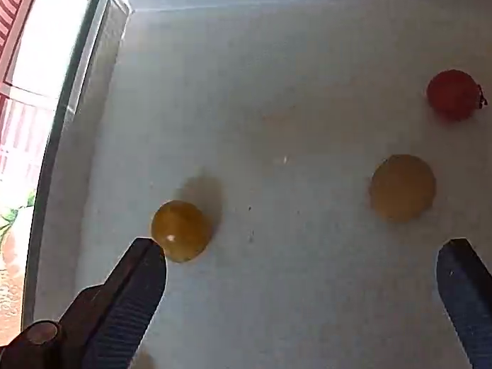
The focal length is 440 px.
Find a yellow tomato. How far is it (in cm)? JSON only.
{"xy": [180, 227], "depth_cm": 15.7}
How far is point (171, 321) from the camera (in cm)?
16.1
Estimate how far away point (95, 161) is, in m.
0.190
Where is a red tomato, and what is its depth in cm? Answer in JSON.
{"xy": [455, 93], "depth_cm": 16.7}
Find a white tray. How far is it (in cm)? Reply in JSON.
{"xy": [243, 87], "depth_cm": 19.6}
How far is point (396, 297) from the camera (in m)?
0.157
